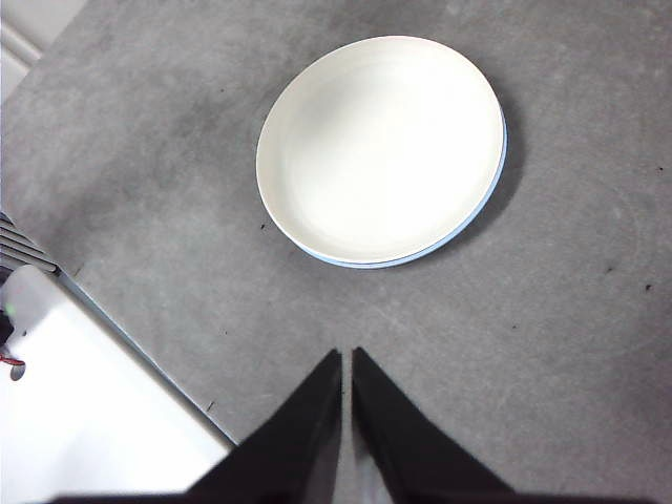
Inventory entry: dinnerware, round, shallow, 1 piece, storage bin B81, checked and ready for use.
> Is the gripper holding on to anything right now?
No, the gripper doesn't appear to be holding or touching anything.
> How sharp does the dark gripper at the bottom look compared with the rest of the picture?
Blurry and out of focus
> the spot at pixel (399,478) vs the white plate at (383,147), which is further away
The white plate at (383,147).
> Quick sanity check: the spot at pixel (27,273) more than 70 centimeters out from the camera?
no
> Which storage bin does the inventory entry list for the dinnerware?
The entry lists storage bin B81.
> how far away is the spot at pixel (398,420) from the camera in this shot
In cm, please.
Roughly 8.5 centimeters.
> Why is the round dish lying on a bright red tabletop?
The surface under the dish is actually grey, not red.
